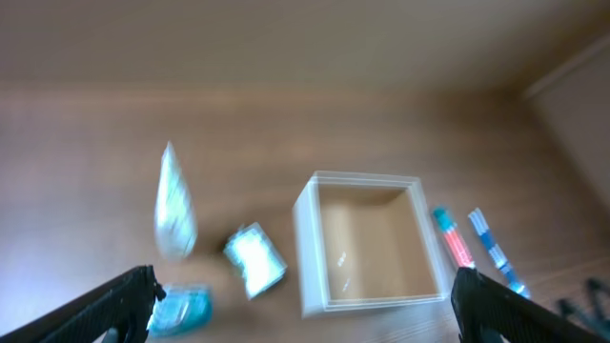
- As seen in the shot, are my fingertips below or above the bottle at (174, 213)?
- below
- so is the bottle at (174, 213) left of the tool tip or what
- yes
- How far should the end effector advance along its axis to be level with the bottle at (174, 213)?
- 200 mm
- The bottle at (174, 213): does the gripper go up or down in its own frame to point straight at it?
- down
